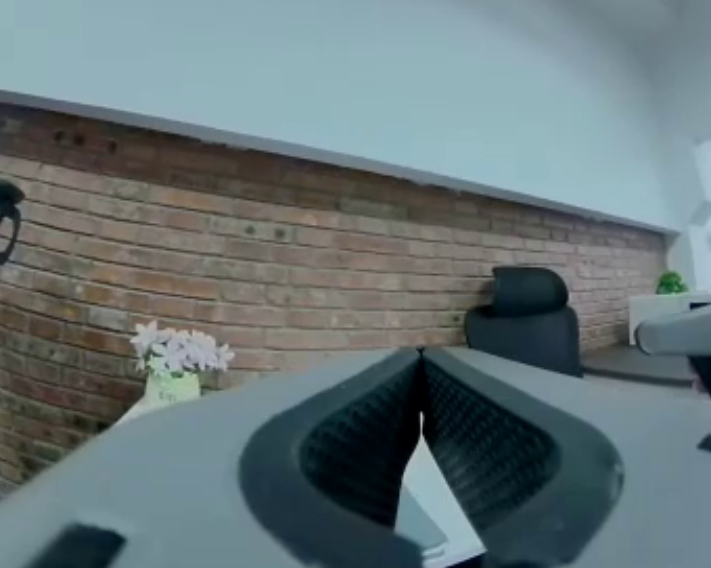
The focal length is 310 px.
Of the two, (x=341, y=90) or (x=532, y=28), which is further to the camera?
(x=532, y=28)

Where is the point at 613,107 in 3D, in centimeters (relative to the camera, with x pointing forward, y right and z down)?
(132.0, 158.8, -101.3)

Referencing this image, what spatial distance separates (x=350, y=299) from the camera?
0.984 m

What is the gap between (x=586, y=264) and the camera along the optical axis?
52.43 inches

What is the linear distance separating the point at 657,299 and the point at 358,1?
6.084 feet

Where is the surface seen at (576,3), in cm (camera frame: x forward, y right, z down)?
(131.3, 156.9, -197.1)

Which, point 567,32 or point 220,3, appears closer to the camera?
point 220,3

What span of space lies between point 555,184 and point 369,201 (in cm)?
80.5

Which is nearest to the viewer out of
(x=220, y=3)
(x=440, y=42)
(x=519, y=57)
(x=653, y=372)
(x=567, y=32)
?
(x=220, y=3)

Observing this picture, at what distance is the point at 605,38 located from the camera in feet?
4.580

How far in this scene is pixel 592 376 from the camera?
3.395 ft

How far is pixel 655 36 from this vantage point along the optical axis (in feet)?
4.434

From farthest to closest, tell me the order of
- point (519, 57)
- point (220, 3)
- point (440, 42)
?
point (519, 57) > point (440, 42) > point (220, 3)

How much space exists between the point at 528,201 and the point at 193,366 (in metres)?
1.221

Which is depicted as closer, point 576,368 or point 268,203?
point 268,203

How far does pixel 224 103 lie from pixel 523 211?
1.201 m

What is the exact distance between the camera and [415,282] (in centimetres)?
104.8

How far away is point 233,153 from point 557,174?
125.8 centimetres

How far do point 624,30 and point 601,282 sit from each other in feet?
7.300

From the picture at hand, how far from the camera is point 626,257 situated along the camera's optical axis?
1463 mm

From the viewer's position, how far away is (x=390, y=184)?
1.025 m

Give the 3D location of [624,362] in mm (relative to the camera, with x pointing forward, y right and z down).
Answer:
(1018, 1034, 384)

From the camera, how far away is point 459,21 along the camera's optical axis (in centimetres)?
97.5
